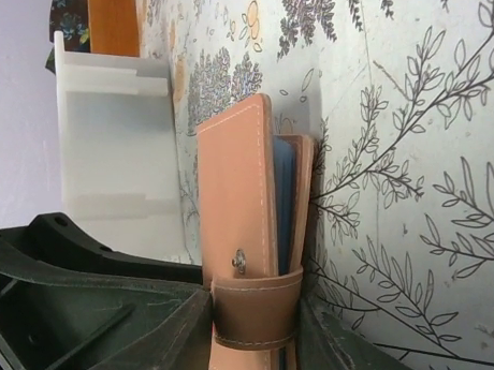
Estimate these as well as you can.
Operator: What's the distance to the card holder seen at 257,294 from the camera position?
Robot: 138 millimeters.
Operator: The card holder seen at 257,294, left or right of the fingertips, and how much?
Robot: Right 1 millimeter.
